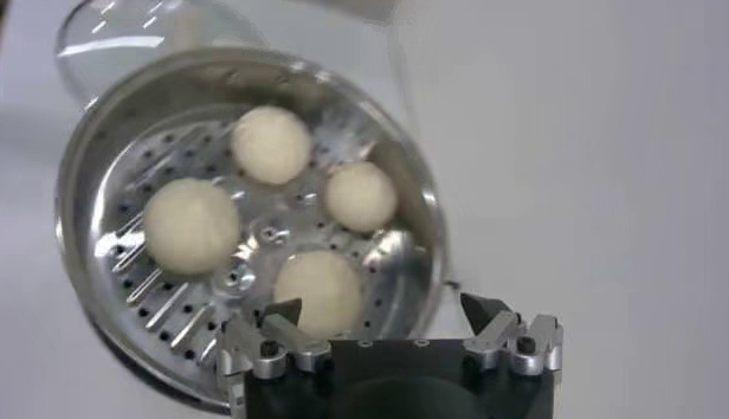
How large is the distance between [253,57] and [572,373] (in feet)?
1.565

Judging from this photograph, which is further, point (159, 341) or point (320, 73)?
point (320, 73)

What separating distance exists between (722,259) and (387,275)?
30.1 centimetres

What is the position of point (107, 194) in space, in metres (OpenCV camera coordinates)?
(-0.206, -0.012, 0.311)

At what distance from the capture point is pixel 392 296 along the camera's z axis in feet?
1.226

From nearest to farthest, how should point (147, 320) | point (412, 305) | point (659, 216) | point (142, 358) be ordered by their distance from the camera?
point (142, 358) → point (147, 320) → point (412, 305) → point (659, 216)

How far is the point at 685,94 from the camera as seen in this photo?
38.1 cm

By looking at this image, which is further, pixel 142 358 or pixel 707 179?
pixel 707 179

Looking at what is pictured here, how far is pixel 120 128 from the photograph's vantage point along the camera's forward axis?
0.308m

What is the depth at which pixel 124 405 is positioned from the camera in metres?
0.377

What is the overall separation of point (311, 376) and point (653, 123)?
0.440 metres

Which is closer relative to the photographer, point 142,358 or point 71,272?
point 71,272

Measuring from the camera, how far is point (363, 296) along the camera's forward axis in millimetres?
368

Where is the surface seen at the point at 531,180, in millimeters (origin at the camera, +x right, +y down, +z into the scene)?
(226, -39, 523)

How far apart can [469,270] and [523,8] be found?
0.390 metres

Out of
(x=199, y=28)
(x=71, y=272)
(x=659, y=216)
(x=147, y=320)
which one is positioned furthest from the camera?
(x=199, y=28)

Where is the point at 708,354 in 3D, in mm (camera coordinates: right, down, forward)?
(306, 129, 341)

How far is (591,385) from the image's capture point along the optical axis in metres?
0.422

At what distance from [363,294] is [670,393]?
11.98 inches

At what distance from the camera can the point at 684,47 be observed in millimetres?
386

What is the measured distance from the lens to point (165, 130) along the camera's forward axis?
1.180ft

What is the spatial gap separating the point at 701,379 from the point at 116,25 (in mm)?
804

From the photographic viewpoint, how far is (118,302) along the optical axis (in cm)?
28.4
